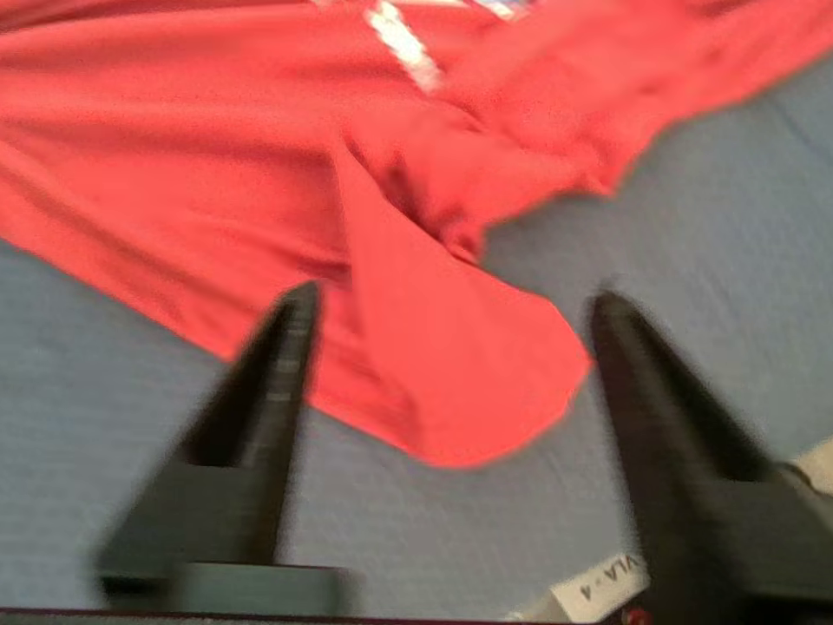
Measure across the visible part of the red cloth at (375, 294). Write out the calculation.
True span ≈ 16.9 cm
Endpoints: (375, 35), (375, 435)
Apparent span = 435 − 35 = 400 px
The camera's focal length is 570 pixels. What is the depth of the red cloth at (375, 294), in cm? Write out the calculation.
Distance from the camera = focal length × true span / apparent span = 570 × 16.9 / 400 = 24.1 cm
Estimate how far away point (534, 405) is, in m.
0.230
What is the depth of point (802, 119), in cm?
26.8
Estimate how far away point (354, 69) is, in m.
0.241
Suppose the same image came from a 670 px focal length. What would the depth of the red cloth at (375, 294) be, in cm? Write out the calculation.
Distance from the camera = focal length × true span / apparent span = 670 × 16.9 / 400 = 28.3 cm
